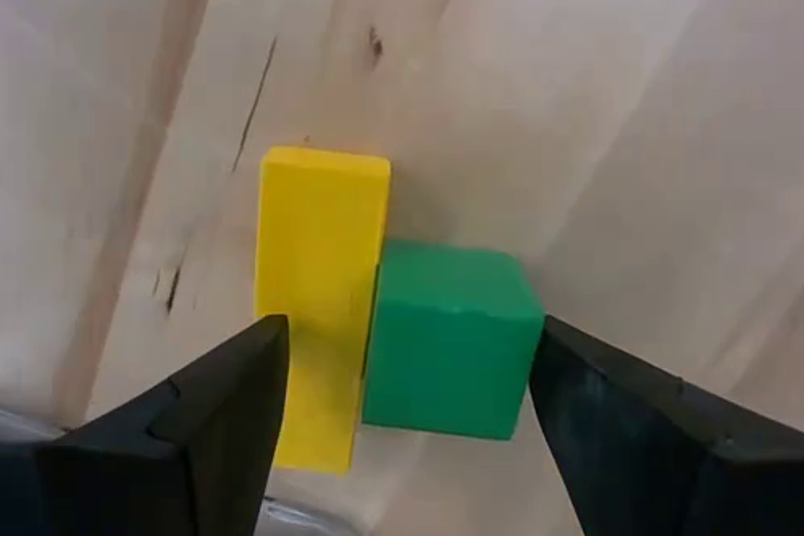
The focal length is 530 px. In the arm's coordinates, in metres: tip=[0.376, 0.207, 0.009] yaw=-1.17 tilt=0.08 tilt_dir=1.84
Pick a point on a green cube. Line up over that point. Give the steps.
Green cube: at (451, 339)
Where the gripper would land: (413, 341)
Offset right in the image ≈ 0.007 m
Offset up in the image ≈ 0.007 m
Image right, in the arm's axes = (cos(yaw), sin(yaw)) = (cos(-1.17), sin(-1.17)) = (0.390, -0.921)
Image up, in the arm's axes = (-sin(yaw), cos(yaw)) = (0.921, 0.390)
Move = offset right · image right + offset up · image up = 0.007 · (0.390, -0.921) + 0.007 · (0.921, 0.390) = (0.009, -0.004) m
Goal = tip + move = (0.376, 0.207) + (0.009, -0.004) = (0.385, 0.203) m
Length of the move = √(0.009² + (-0.004)²) = 0.010 m
Lined up to begin with (within 0.02 m)? 0.010 < 0.02, so yes
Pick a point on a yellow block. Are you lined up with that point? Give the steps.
Yellow block: at (315, 304)
Where the gripper would land: (413, 341)
Offset right in the image ≈ -0.020 m
Offset up in the image ≈ 0.007 m
Image right, in the arm's axes = (cos(yaw), sin(yaw)) = (cos(-1.17), sin(-1.17)) = (0.390, -0.921)
Image up, in the arm's axes = (-sin(yaw), cos(yaw)) = (0.921, 0.390)
Move = offset right · image right + offset up · image up = -0.020 · (0.390, -0.921) + 0.007 · (0.921, 0.390) = (-0.001, 0.021) m
Goal = tip + move = (0.376, 0.207) + (-0.001, 0.021) = (0.375, 0.228) m
Length of the move = √((-0.001)² + 0.021²) = 0.021 m
Lined up (within 0.02 m)? 0.021 ≥ 0.02, so no
